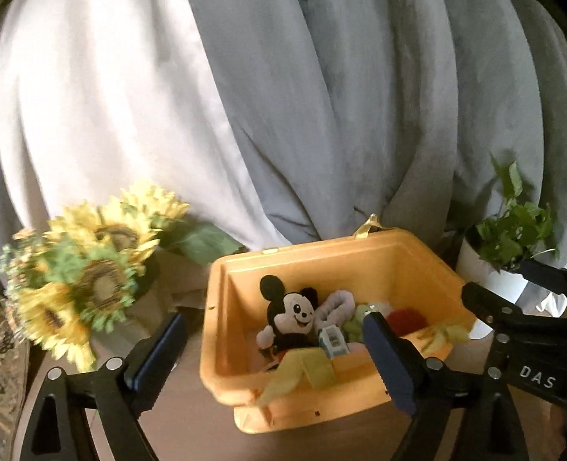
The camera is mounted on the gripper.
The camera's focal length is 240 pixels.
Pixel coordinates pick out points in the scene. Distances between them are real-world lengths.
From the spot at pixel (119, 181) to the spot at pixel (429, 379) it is 15.7 in.
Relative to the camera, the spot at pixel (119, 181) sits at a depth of 11.6 in.
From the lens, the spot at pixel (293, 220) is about 16.3 in away.
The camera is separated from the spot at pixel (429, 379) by 2.3 in.
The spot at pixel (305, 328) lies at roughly 10.7 in from the camera.
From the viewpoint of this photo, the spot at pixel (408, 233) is 12.9 in away.
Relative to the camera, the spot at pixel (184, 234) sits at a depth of 12.0 in.
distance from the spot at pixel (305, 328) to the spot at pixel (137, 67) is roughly 15.3 in
